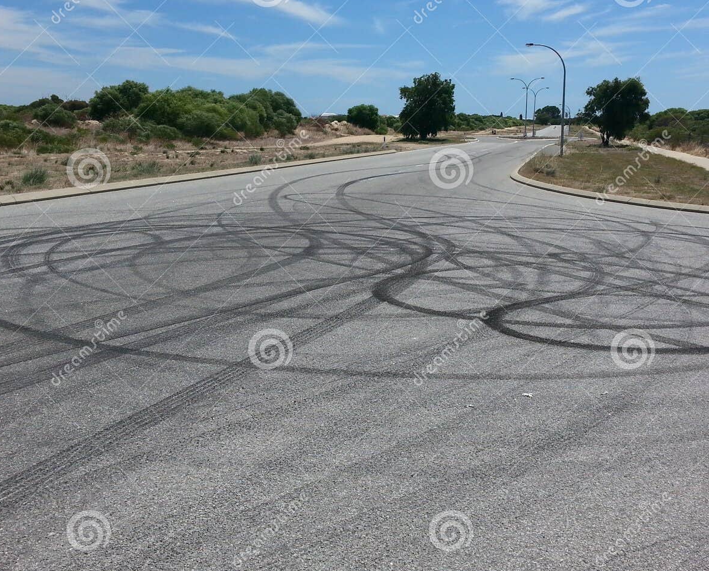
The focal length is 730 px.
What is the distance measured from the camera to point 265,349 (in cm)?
713

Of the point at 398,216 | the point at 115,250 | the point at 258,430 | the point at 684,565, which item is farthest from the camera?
the point at 398,216

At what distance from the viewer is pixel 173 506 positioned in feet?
13.8

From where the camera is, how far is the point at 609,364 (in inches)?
268

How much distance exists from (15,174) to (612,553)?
29051 millimetres

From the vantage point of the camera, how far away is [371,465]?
4718 mm

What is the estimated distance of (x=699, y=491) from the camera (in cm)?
441

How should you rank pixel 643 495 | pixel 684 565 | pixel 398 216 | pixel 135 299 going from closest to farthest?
1. pixel 684 565
2. pixel 643 495
3. pixel 135 299
4. pixel 398 216

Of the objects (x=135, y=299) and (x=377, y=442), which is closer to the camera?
(x=377, y=442)

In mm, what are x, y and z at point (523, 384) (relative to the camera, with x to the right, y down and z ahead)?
(1453, 846, 6264)

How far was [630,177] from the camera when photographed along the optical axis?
31.8 m

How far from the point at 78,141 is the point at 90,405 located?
5016cm

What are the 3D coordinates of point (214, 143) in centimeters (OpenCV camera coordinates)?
(-1264, -1281, 6591)

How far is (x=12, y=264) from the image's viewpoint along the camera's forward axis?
1126cm

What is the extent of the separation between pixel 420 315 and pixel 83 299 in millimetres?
4176

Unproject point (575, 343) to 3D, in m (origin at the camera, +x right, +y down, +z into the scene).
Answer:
(2.27, 0.59, 7.49)

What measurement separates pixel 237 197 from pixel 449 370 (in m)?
15.3

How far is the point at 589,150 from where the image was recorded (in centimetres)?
6111

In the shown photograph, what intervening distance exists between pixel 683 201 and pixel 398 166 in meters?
16.5

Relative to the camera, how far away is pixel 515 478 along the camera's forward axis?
4543mm

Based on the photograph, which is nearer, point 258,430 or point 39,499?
point 39,499

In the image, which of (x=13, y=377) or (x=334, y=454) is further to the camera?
(x=13, y=377)

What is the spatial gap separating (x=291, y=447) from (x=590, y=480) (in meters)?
1.93
